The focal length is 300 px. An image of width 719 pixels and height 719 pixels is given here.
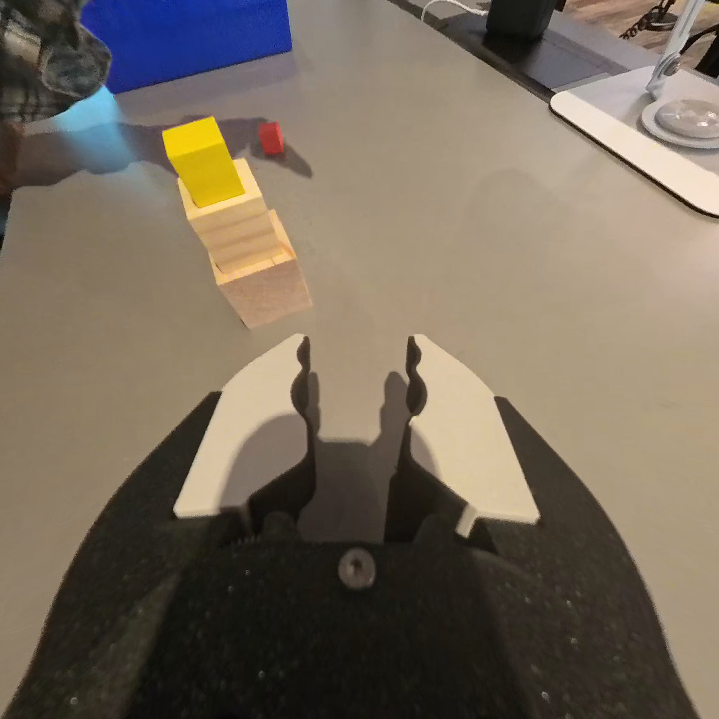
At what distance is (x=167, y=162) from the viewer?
0.335m

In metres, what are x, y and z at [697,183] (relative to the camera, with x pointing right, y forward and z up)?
(0.287, 0.256, 0.149)

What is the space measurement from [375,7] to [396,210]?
1.674 feet

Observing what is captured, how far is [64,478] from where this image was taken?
0.602 feet

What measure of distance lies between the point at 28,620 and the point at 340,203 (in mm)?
341

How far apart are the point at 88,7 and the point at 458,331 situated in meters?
0.555

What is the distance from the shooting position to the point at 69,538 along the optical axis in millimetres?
168

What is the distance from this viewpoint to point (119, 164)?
0.339 meters

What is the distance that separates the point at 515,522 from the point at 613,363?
18.9 cm

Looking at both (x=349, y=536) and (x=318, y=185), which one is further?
(x=318, y=185)

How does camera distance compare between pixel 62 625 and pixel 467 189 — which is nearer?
pixel 62 625

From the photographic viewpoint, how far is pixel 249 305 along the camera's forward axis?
0.203m

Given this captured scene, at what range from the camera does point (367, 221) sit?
0.270m

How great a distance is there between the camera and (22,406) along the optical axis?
8.19 inches

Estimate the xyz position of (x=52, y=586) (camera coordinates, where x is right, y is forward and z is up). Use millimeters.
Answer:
(-161, 158, -119)

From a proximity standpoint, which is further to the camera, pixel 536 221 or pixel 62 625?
pixel 536 221

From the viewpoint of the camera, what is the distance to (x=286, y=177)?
0.307 m
